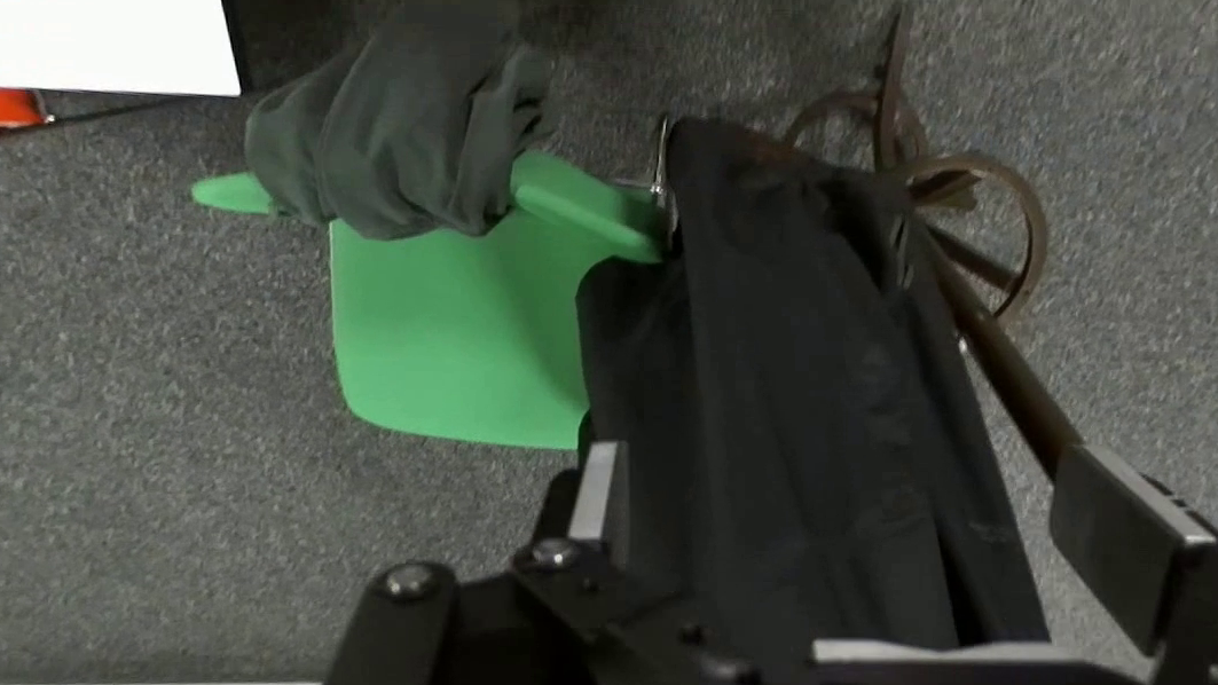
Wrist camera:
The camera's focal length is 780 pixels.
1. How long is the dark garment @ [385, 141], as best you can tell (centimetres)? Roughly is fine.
I make the dark garment @ [385, 141] about 29 cm.
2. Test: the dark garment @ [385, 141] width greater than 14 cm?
Yes
